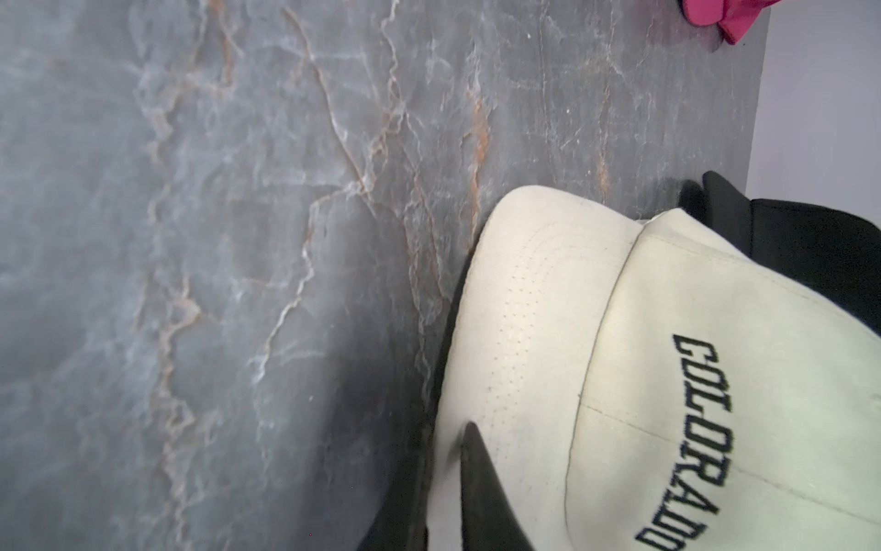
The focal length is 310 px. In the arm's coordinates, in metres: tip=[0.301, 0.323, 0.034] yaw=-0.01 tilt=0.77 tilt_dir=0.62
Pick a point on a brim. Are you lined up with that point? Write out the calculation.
Brim: at (555, 245)
Going straight down, the gripper lands at: (441, 441)
Error right in the picture ≈ 0.061 m
Error up in the picture ≈ 0.059 m
Picture right, in the arm's axes = (cos(yaw), sin(yaw)) = (cos(-0.01), sin(-0.01)) = (1.000, -0.010)
Picture up, in the arm's axes = (-sin(yaw), cos(yaw)) = (0.010, 1.000)
Move = error right × picture right + error up × picture up = 0.061 × (1.000, -0.010) + 0.059 × (0.010, 1.000) = (0.062, 0.058) m
New position = tip + move = (0.301, 0.323) + (0.062, 0.058) = (0.363, 0.381) m
Length of the move = √(0.062² + 0.058²) = 0.085 m
Lined up (within 0.02 m)? 0.085 ≥ 0.02, so no
